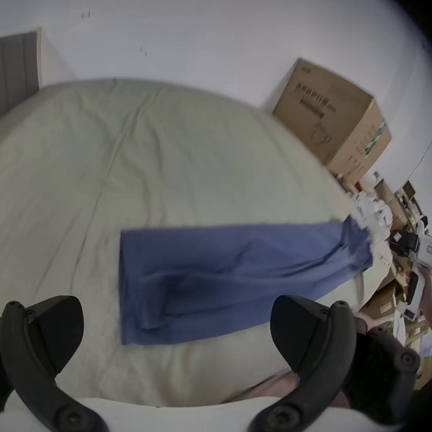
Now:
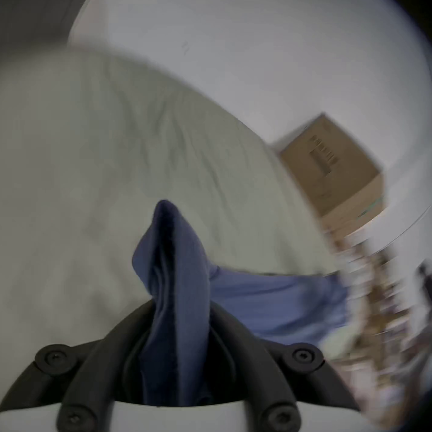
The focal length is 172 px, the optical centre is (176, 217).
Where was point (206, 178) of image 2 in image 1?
[171, 157]
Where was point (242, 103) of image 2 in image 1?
[217, 78]
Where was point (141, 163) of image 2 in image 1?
[116, 164]
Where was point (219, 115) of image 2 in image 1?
[194, 98]
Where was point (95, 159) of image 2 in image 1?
[85, 172]
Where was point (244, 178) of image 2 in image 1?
[216, 146]
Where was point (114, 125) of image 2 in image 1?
[94, 145]
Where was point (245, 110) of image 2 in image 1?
[223, 82]
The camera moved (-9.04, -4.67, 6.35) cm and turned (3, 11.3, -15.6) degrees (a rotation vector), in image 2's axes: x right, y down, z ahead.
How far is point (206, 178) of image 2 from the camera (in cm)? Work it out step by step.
In image 1: (171, 157)
Lens distortion: small
With the camera's turn undone = (171, 157) rotated by (-3, -11.3, 15.6) degrees = (153, 162)
Parallax in x = 153 - 206 = -53 px
Pixels from centre = 153 - 176 = -23 px
Depth = (focal length · move right - pixels from centre · move ahead) / parallax = (172 · (-9.04) - (-23) · 6.35) / (-53) = (-1554.88 - (-146.05)) / (-53) = -1408.83 / (-53) = 26.6 cm
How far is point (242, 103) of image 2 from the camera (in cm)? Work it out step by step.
In image 1: (217, 78)
Lens distortion: too large to triangulate
Depth ≈ 79.9 cm
